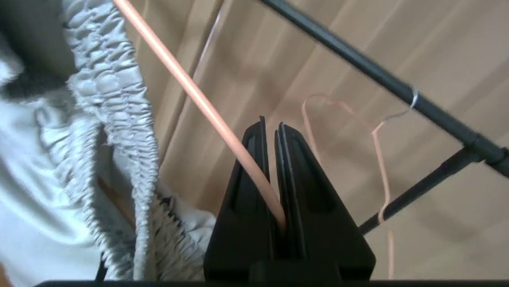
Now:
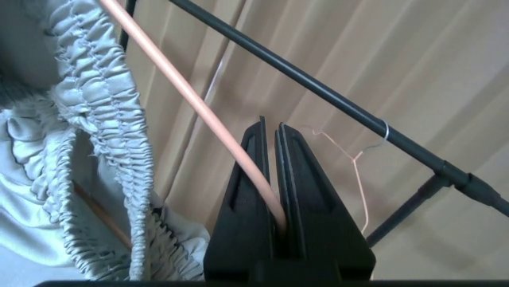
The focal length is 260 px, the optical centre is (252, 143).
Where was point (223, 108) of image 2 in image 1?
[220, 68]
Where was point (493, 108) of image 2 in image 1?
out of view
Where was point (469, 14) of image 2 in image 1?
out of view
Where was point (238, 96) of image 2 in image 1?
[238, 56]
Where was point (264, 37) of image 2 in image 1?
out of view
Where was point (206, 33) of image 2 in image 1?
out of view
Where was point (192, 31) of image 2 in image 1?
out of view
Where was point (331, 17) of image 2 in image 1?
out of view
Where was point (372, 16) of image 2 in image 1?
out of view
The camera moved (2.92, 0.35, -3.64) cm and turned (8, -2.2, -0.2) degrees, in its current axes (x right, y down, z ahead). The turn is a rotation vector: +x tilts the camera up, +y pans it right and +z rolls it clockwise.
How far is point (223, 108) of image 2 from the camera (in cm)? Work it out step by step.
Match in image 1: (220, 68)
Lens distortion: small
Without the rotation = (220, 68) rotated by (-8, 2.2, 0.2) degrees = (231, 106)
Shift in x = 231 - 223 = 8 px, too small to triangulate
Depth by eye: about 82.2 cm
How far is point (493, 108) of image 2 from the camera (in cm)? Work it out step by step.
Match in image 1: out of view, so can't triangulate
Depth by eye: about 58.3 cm
